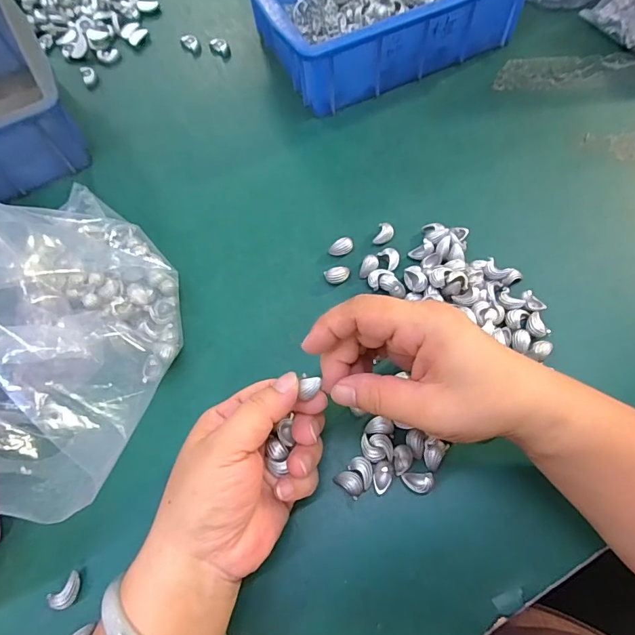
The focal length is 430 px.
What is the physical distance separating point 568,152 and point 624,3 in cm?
17.8

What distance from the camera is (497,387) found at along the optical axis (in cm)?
20.4

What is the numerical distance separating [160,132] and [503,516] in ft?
1.432

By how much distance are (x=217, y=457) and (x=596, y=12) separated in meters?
0.546

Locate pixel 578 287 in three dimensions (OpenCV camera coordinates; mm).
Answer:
(203, -23, 332)

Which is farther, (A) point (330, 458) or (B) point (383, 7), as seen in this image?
(B) point (383, 7)

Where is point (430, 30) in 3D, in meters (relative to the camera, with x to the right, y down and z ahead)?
(0.101, -0.254, 0.388)

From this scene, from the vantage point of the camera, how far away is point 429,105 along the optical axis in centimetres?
41.3

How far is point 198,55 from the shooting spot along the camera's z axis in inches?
18.50

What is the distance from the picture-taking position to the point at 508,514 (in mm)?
264

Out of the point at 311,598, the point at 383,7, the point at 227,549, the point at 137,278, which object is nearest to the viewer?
the point at 227,549

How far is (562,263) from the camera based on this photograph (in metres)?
0.340

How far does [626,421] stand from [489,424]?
0.246 feet

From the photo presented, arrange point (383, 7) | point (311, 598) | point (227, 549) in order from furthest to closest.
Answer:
point (383, 7), point (311, 598), point (227, 549)

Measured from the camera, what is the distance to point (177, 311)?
336 millimetres

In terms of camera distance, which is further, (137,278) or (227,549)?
(137,278)

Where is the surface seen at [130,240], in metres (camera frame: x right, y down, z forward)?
(-0.152, -0.063, 0.361)

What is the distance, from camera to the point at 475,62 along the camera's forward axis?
430mm

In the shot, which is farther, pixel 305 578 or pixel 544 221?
pixel 544 221

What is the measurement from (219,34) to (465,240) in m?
0.357

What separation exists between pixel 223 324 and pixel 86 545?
16.9 cm

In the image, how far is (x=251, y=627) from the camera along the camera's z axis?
250 mm

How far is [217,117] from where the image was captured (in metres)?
0.432
